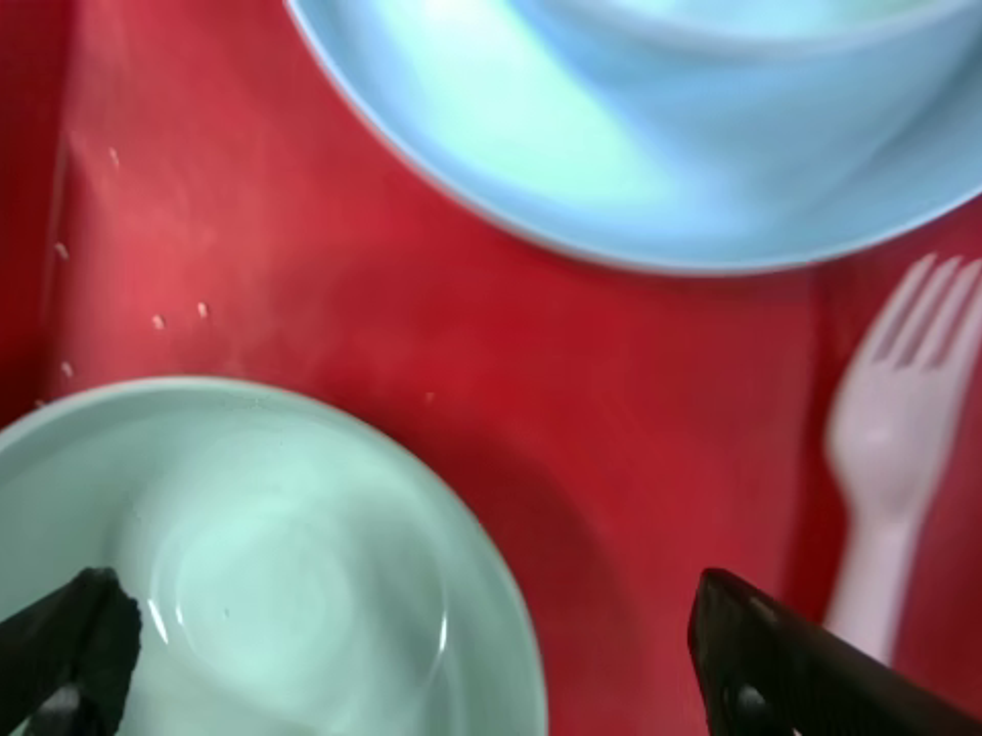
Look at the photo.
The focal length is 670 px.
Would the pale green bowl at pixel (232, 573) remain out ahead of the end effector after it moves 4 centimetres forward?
yes

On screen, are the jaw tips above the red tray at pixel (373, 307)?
no

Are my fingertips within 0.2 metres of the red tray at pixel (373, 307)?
yes

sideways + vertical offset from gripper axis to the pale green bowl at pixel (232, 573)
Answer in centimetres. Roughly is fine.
left: 4; down: 4

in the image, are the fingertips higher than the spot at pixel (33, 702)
yes

